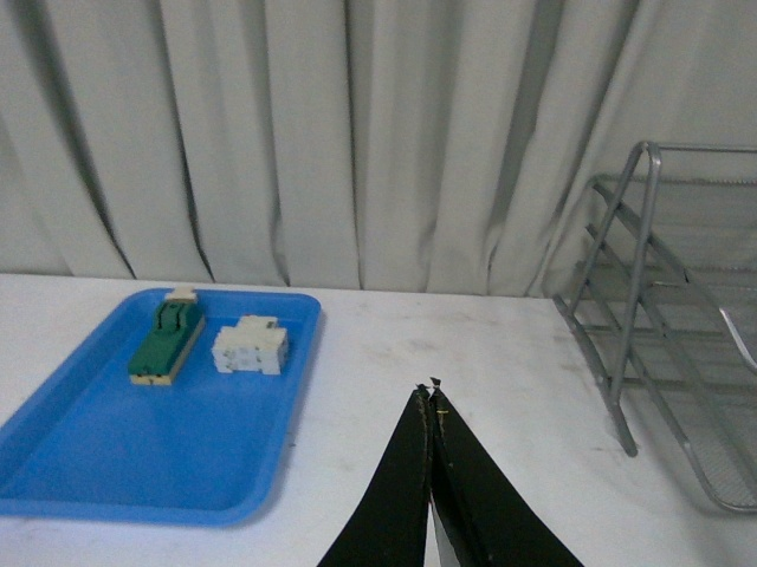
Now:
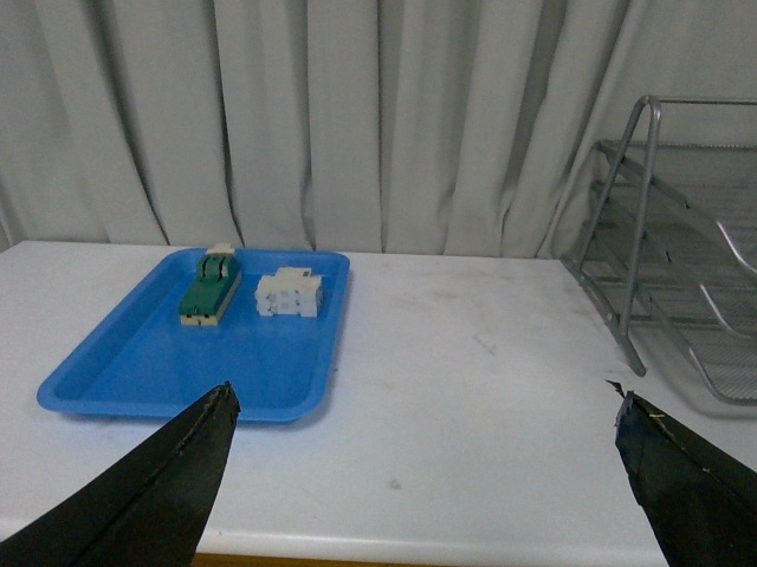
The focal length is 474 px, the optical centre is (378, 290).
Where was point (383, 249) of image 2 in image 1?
[362, 286]
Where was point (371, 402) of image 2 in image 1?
[327, 489]
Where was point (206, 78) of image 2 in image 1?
[160, 109]
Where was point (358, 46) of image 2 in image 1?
[325, 76]
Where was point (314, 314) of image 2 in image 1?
[276, 372]
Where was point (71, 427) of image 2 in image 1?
out of view
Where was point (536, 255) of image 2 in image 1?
[526, 294]
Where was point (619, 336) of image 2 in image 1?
[610, 403]
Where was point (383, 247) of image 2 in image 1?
[362, 284]
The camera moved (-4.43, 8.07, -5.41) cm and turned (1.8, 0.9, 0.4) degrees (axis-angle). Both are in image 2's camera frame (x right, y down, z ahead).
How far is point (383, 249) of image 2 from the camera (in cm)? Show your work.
Match in image 1: (362, 286)
Lens distortion: small
With the camera's turn undone = (362, 286) rotated by (-1.8, -0.9, -0.4) degrees = (355, 301)
Shift in y = 301 - 249 = 52 px
Pixels from centre = 301 - 290 = 11 px
Depth = (focal length * move down - pixels from centre * move ahead) / shift = (474 * 8.07 - 11 * (-5.41)) / 52 = (3825.18 - (-59.51)) / 52 = 3884.69 / 52 = 74.7 cm
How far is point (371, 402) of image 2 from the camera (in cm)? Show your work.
Match in image 1: (327, 489)
Lens distortion: small
With the camera's turn undone = (327, 489) rotated by (-1.8, -0.9, -0.4) degrees = (320, 508)
Shift in y = 508 - 402 = 106 px
Pixels from centre = 508 - 290 = 218 px
Depth = (focal length * move down - pixels from centre * move ahead) / shift = (474 * 8.07 - 218 * (-5.41)) / 106 = (3825.18 - (-1179.38)) / 106 = 5004.56 / 106 = 47.2 cm
